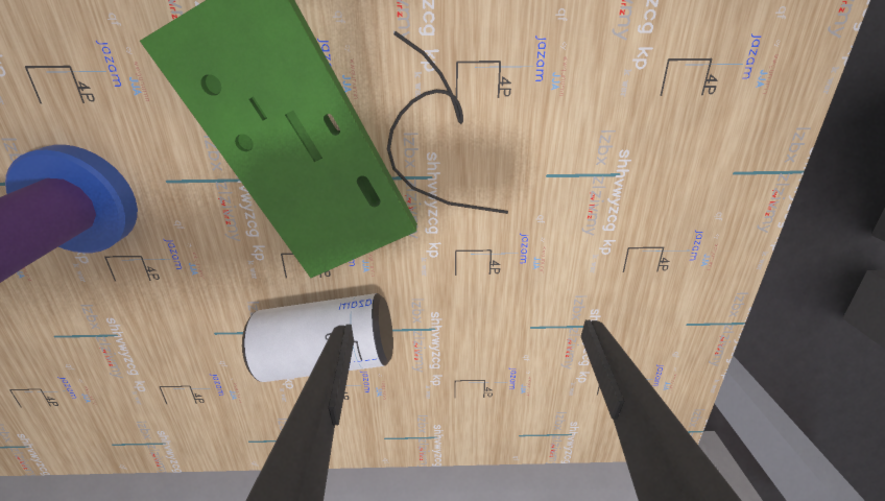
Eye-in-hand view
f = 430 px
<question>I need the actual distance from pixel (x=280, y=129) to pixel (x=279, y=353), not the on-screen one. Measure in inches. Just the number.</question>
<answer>7</answer>
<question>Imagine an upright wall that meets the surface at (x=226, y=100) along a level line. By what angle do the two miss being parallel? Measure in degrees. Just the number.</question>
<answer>90</answer>
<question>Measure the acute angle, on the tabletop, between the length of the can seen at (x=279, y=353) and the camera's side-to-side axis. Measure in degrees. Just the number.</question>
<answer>9</answer>
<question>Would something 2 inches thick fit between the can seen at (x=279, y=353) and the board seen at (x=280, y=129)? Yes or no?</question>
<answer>no</answer>
